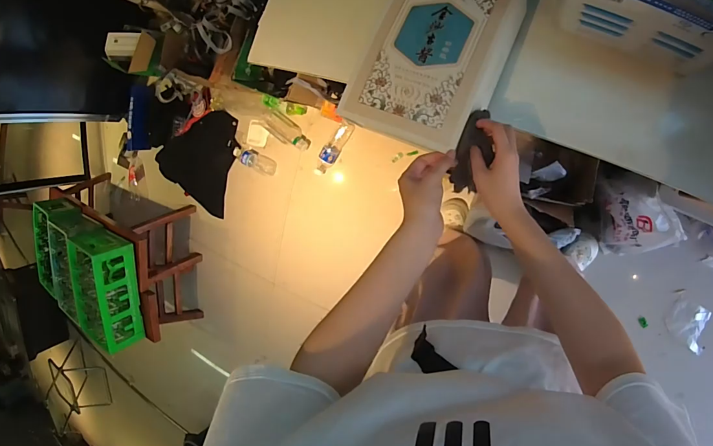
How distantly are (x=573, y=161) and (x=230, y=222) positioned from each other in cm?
149.4

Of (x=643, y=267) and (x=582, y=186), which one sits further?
(x=643, y=267)

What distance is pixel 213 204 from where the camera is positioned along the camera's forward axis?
6.097 ft

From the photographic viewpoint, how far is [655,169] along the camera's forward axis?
20.18 inches

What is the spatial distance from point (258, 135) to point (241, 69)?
319 millimetres

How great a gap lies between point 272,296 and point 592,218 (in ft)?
4.471

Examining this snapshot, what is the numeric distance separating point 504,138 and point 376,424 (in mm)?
372

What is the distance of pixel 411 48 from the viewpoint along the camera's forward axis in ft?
1.747

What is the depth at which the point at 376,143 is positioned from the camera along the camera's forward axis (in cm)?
148.8

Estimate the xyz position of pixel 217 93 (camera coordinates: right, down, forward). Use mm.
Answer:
(-697, -595, 1756)

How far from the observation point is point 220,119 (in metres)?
1.797

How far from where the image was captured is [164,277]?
178.0 centimetres

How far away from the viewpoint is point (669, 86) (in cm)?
48.0

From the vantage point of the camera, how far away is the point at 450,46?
511 millimetres

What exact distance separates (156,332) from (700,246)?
227.3cm

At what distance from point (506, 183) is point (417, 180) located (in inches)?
4.46

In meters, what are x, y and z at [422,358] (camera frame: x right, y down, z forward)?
(0.079, 0.173, 0.483)

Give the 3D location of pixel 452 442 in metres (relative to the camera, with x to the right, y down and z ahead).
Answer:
(0.065, 0.171, 0.269)

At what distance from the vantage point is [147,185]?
6.807 ft
